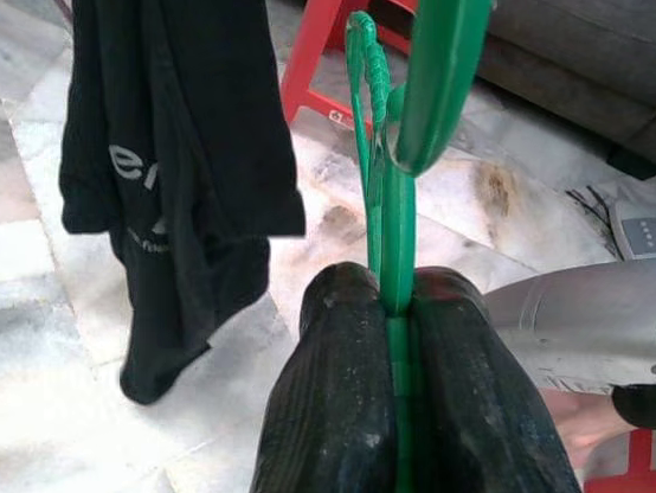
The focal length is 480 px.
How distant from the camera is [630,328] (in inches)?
11.58

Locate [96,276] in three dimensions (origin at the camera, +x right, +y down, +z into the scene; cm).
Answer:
(-40.4, 5.3, 85.4)

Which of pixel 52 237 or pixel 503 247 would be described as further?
pixel 503 247

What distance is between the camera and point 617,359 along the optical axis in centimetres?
30.8

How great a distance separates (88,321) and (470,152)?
3.169ft

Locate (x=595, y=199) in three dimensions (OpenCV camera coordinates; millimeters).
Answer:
(735, -129, 1276)

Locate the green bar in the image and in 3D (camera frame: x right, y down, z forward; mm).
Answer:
[392,326], at (11, 13, 80)

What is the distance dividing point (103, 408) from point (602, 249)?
117.4 cm

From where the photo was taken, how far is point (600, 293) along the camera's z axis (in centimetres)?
31.8

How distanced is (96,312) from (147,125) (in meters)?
0.574

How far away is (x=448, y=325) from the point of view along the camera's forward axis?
68mm

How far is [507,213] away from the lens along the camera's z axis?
3.855 ft

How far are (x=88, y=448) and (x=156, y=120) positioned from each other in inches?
23.71

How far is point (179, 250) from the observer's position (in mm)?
434

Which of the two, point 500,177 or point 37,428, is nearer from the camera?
point 37,428

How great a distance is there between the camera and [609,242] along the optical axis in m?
1.216

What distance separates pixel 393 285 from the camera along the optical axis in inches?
3.11

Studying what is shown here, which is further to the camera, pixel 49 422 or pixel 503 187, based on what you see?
pixel 503 187
